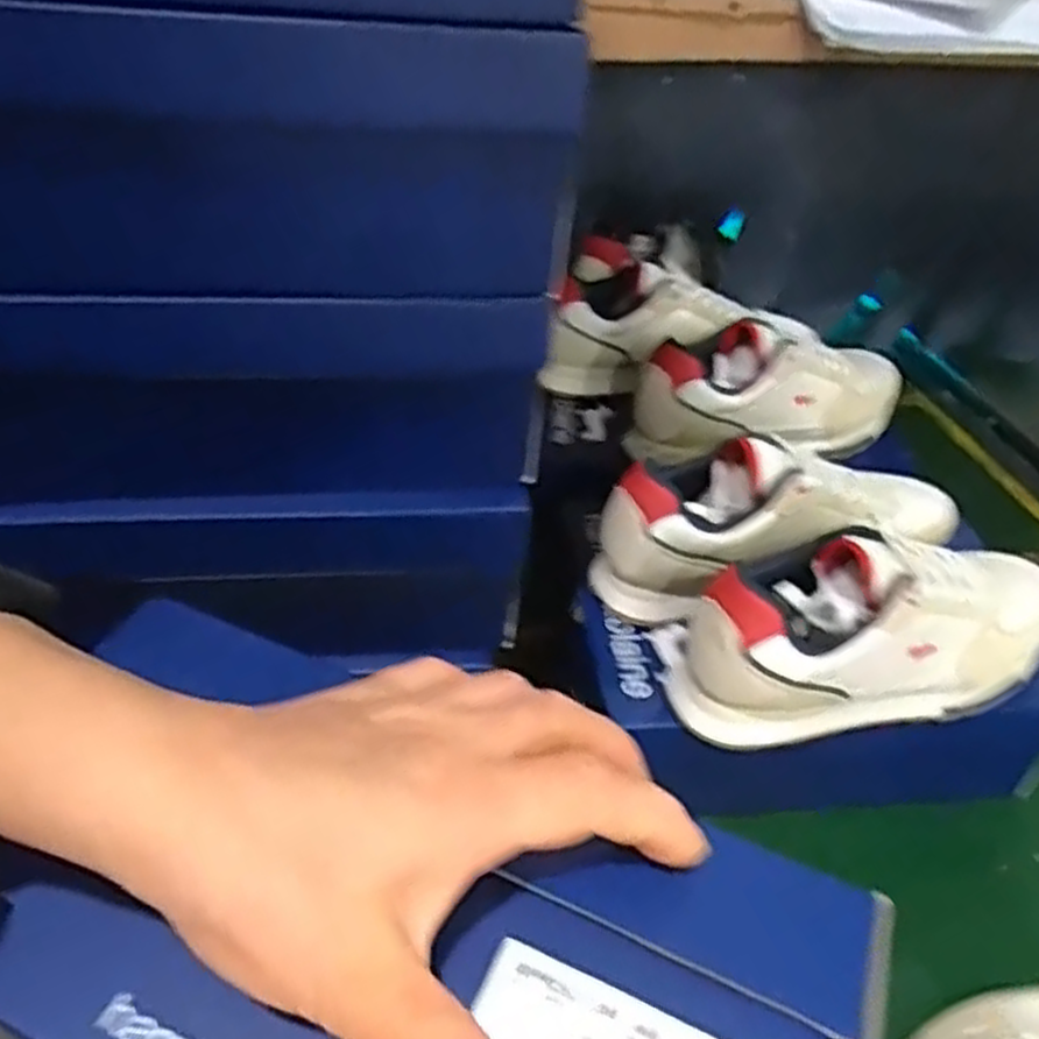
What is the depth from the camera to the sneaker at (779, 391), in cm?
83.0
